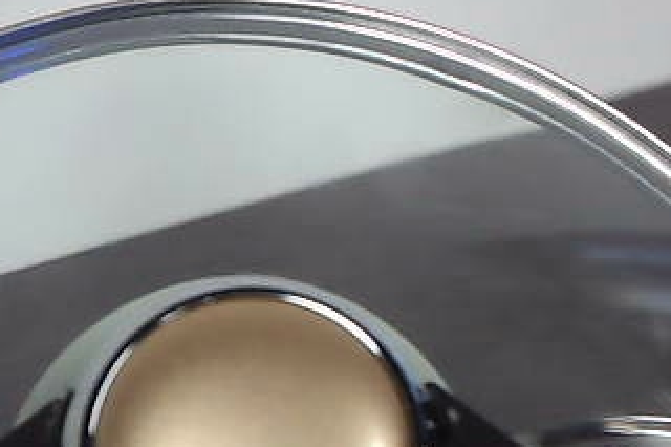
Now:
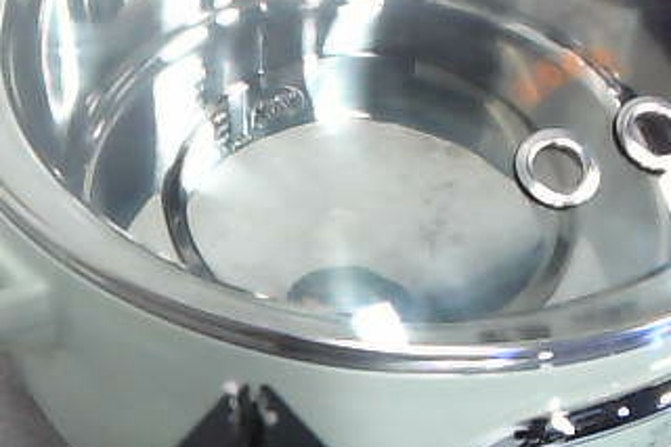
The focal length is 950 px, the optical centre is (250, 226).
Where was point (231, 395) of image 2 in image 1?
on the gripper
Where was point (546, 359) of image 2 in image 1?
out of view
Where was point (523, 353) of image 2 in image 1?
out of view
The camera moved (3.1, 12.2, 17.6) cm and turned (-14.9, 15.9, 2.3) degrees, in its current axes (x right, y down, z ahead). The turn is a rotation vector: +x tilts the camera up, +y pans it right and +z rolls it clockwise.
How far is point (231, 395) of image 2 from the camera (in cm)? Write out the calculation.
Same point in image 1: it moves with the camera, so can't triangulate
Depth by eye ≈ 12.6 cm
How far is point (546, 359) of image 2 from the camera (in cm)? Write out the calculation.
Same point in image 1: out of view, so can't triangulate
Depth by eye ≈ 17.5 cm
